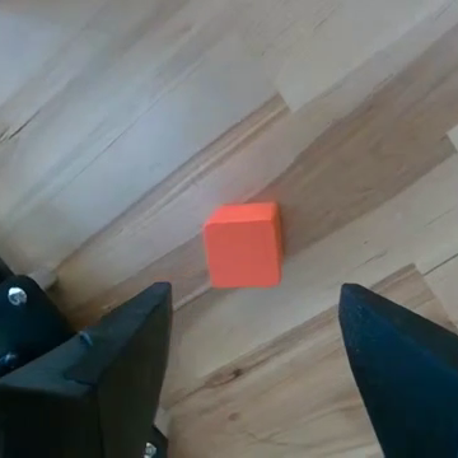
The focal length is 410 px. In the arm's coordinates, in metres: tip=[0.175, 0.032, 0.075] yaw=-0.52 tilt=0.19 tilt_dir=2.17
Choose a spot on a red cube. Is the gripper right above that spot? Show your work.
Red cube: pixel (243, 244)
Going straight down, the gripper lands at: (276, 239)
Error right in the picture ≈ -0.014 m
Error up in the picture ≈ -0.002 m
Picture right, in the arm's axes = (cos(yaw), sin(yaw)) = (cos(-0.52), sin(-0.52)) = (0.868, -0.497)
Picture up, in the arm's axes = (-sin(yaw), cos(yaw)) = (0.497, 0.868)
Move = error right × picture right + error up × picture up = -0.014 × (0.868, -0.497) + (-0.002) × (0.497, 0.868) = (-0.013, 0.005) m
New position = tip + move = (0.175, 0.032) + (-0.013, 0.005) = (0.162, 0.037) m
Length of the move = √((-0.013)² + 0.005²) = 0.014 m
Lined up (within 0.02 m)? 0.014 < 0.02, so yes
